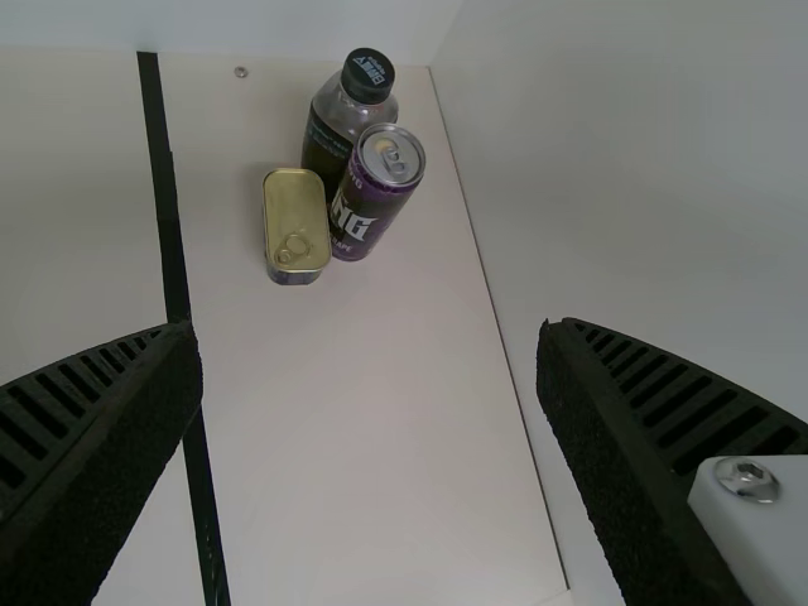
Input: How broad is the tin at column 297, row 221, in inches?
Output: 2.2
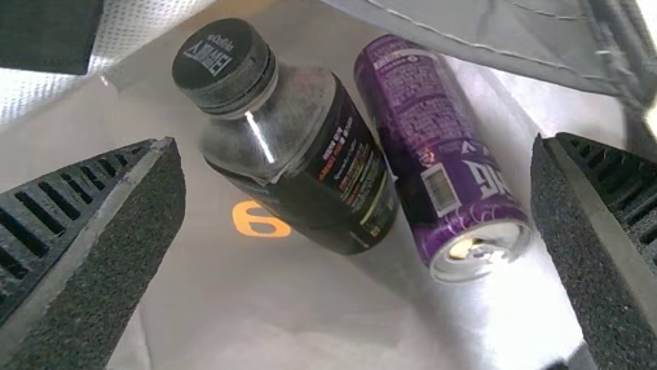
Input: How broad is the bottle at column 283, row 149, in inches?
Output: 2.8
